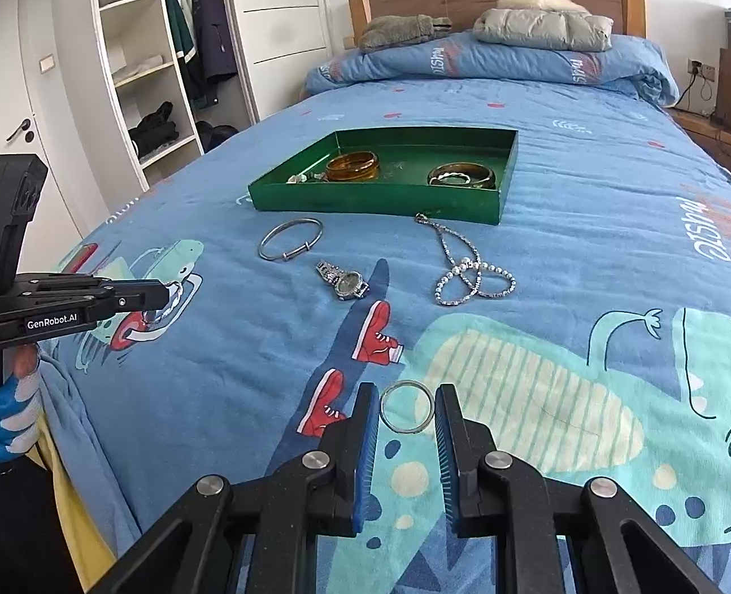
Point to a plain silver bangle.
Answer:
[407,406]

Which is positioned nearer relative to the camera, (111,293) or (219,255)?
(111,293)

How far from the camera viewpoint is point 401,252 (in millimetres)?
290

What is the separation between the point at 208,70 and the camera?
1.214 m

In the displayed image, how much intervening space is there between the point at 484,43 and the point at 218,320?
1.369 meters

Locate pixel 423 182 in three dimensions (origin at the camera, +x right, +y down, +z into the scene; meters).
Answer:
(0.066, -0.133, 0.385)

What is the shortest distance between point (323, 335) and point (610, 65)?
1.365 m

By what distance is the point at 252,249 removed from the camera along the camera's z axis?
0.359 m

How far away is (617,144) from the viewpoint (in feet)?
1.476

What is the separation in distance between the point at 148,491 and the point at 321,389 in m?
0.151

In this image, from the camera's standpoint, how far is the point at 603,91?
0.874m

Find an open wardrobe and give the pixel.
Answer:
(144, 59)

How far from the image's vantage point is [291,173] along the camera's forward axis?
46.7 cm

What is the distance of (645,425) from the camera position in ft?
0.447

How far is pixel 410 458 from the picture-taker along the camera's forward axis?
16.7 cm

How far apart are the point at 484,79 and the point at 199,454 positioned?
1.391 meters

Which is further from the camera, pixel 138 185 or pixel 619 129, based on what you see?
pixel 138 185

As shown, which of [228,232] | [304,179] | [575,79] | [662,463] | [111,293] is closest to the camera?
[662,463]

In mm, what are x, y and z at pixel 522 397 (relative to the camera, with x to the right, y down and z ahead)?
(87, 57, 175)
